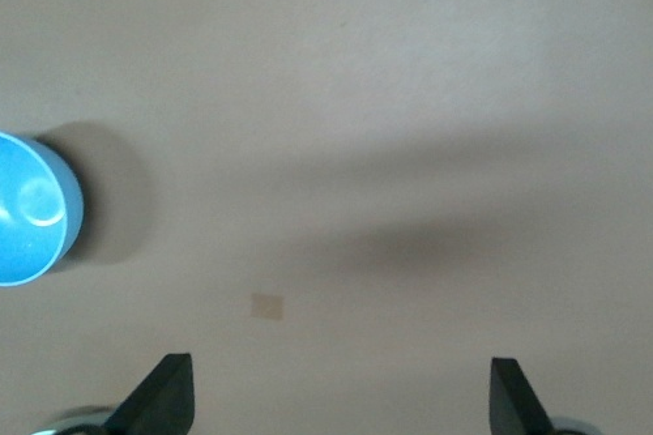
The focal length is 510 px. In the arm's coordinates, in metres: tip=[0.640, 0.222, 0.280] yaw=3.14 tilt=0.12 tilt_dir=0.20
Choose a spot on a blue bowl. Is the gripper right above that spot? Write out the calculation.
Blue bowl: at (20, 197)
Where the gripper would land: (401, 206)
Offset right in the picture: about -0.356 m
Offset up in the picture: about 0.009 m
Picture right, in the arm's axes = (cos(yaw), sin(yaw)) = (cos(3.14), sin(3.14)) = (-1.000, 0.002)
Picture up, in the arm's axes = (-sin(yaw), cos(yaw)) = (-0.002, -1.000)
Move = offset right * picture right + offset up * picture up = -0.356 * (-1.000, 0.002) + 0.009 * (-0.002, -1.000) = (0.356, -0.010) m
Goal = tip + move = (0.640, 0.222) + (0.356, -0.010) = (0.996, 0.212) m
Length of the move = sqrt(0.356^2 + (-0.010)^2) = 0.356 m
Lined up (within 0.02 m)? 0.356 >= 0.02, so no
